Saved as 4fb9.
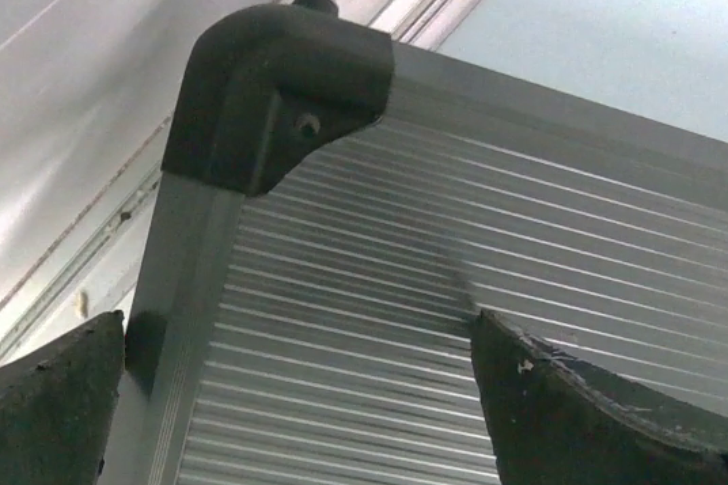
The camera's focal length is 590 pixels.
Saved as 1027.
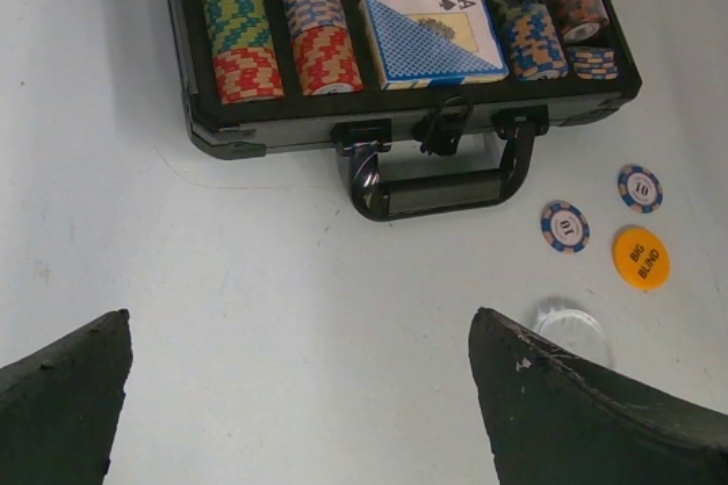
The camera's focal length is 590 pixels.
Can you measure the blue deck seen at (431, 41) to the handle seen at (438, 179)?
I'd say 92 millimetres.
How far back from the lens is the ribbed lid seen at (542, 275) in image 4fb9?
154 millimetres.
